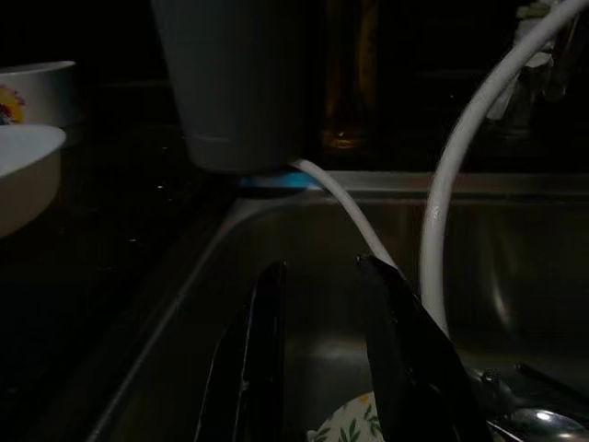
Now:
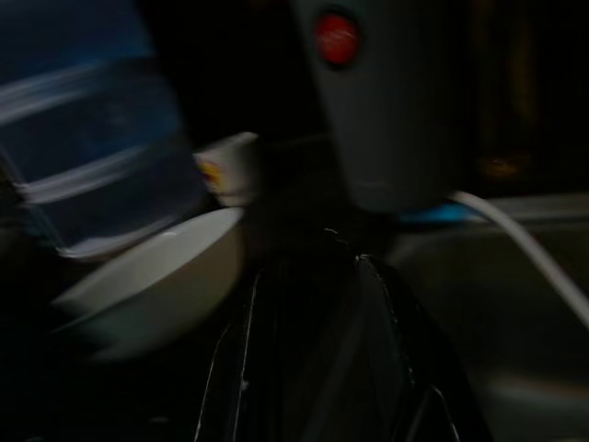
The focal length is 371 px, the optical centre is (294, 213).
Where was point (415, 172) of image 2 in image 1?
[259, 131]
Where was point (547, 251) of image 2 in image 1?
[371, 224]
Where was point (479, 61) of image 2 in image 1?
[333, 25]
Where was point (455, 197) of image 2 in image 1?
[297, 165]
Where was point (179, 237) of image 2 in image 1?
out of view
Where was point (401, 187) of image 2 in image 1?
[244, 146]
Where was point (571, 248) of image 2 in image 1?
[389, 221]
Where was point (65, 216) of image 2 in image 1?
out of view
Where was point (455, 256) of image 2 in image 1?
[291, 224]
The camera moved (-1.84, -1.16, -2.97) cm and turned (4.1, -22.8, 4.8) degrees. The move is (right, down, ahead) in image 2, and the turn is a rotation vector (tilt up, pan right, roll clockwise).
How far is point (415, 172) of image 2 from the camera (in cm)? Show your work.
Match in image 1: (259, 131)
Lens distortion: small
Without the rotation = (259, 131) rotated by (-4.1, 22.8, -4.8) degrees = (404, 153)
Disparity in y = 153 - 172 = -19 px
Pixels from centre = 153 - 213 = -60 px
Depth = (focal length * move down - pixels from centre * move ahead) / disparity = (371 * (-1.16) - (-60) * (-2.97)) / (-19) = (-430.36 - 178.2) / (-19) = -608.56 / (-19) = 32.0 cm
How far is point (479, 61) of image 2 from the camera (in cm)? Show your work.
Match in image 1: (333, 25)
Lens distortion: small
Without the rotation = (333, 25) rotated by (-4.1, 22.8, -4.8) degrees = (476, 28)
Disparity in y = 28 - 61 = -33 px
Pixels from centre = 28 - 213 = -185 px
Depth = (focal length * move down - pixels from centre * move ahead) / disparity = (371 * (-1.16) - (-185) * (-2.97)) / (-33) = (-430.36 - 549.45) / (-33) = -979.81 / (-33) = 29.7 cm
